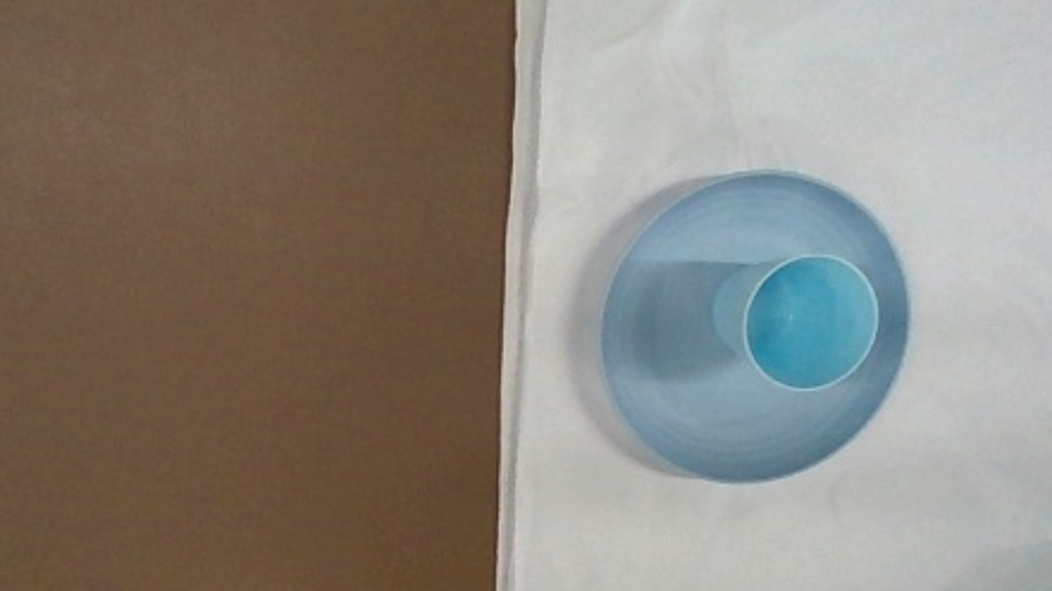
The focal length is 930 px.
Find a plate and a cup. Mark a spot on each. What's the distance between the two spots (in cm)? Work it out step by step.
Plate: pixel (721, 422), depth: about 60.3 cm
Cup: pixel (795, 315), depth: about 55.9 cm
Gap across the image: about 7.2 cm
Depth gap = 60.3 - 55.9 = 4.4 cm
Straight-line distance = sqrt(gap across the image^2 + depth gap^2) = sqrt(7.2^2 + 4.4^2) = 8.4 cm
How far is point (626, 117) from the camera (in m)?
0.565
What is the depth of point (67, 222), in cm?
57.8
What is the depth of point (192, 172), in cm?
57.2
